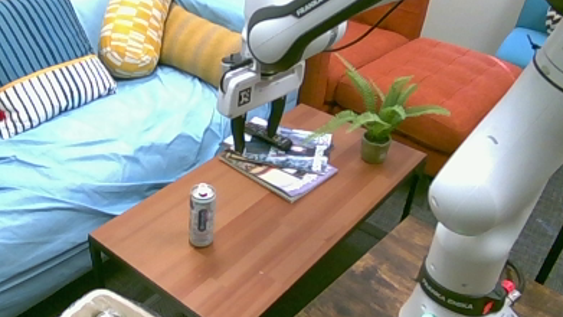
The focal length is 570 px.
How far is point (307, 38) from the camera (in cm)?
80.5
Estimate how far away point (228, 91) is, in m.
0.981
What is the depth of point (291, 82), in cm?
108.2
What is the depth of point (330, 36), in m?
0.886
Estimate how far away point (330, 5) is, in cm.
76.6
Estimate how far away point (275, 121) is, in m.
1.120
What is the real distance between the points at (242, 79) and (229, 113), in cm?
6.1
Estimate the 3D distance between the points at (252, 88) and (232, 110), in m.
0.056
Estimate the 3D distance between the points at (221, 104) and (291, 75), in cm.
16.3
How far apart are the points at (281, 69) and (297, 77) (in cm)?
23.7
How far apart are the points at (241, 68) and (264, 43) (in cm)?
14.8
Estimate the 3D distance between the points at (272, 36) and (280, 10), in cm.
3.7
